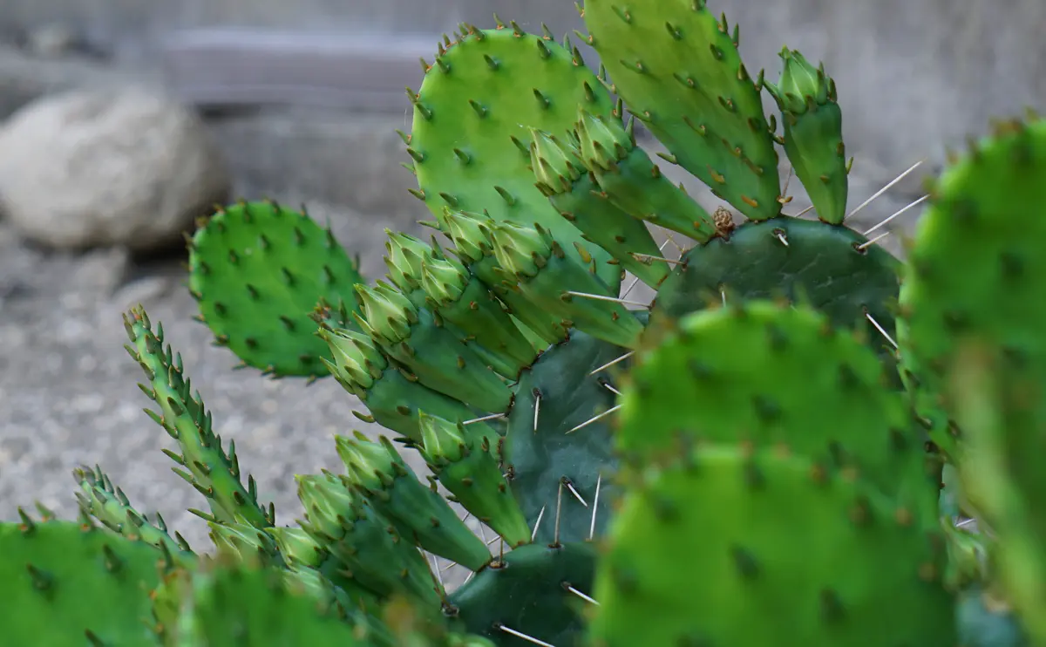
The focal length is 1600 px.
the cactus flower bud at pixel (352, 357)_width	2.3 centimetres
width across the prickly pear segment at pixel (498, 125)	9.6 centimetres
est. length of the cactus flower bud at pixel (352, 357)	3.3 centimetres
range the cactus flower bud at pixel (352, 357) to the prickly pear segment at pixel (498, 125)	14.0 centimetres
